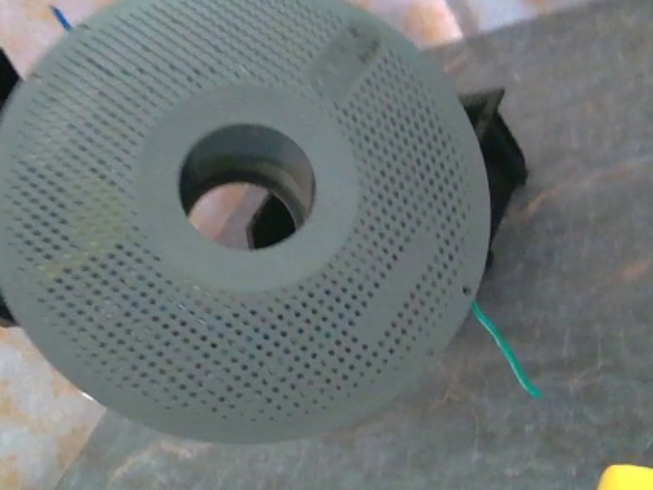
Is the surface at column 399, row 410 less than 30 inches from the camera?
yep
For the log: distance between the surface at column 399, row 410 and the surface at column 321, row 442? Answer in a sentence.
The 3D distance between the surface at column 399, row 410 and the surface at column 321, row 442 comes to 2.9 inches.
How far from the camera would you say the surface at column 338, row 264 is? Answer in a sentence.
The depth at the surface at column 338, row 264 is 9.3 inches.
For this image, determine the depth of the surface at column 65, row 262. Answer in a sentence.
The surface at column 65, row 262 sits 8.5 inches from the camera.
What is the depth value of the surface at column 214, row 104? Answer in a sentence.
The depth at the surface at column 214, row 104 is 9.6 inches.
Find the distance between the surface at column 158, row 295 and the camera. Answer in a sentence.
The surface at column 158, row 295 lies at roughly 8.7 inches from the camera.
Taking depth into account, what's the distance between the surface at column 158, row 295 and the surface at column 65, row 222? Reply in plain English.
Straight-line distance, the surface at column 158, row 295 to the surface at column 65, row 222: 1.7 inches.
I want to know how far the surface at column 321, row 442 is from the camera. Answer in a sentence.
Measured from the camera, the surface at column 321, row 442 is 19.2 inches away.
